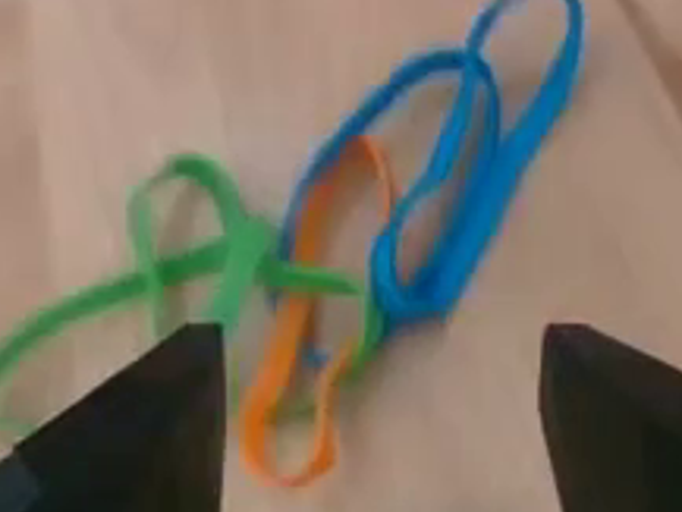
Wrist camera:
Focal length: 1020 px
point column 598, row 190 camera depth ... 21cm.
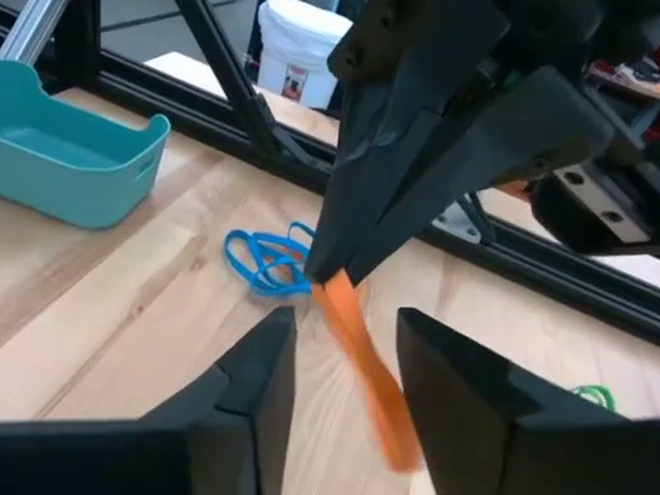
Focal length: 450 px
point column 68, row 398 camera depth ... 22cm.
